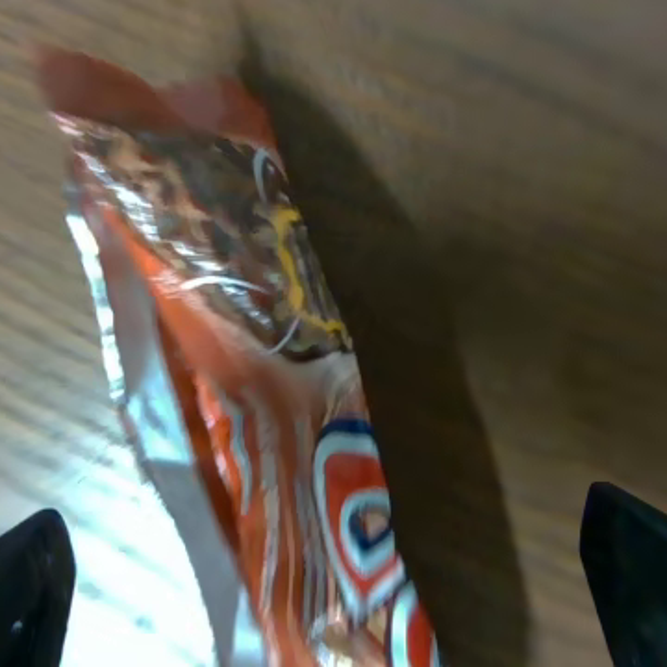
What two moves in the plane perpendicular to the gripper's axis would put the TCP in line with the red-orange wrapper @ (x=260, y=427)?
0.9 cm to the left, 1.0 cm up.
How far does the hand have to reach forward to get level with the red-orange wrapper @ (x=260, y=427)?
1.9 cm.
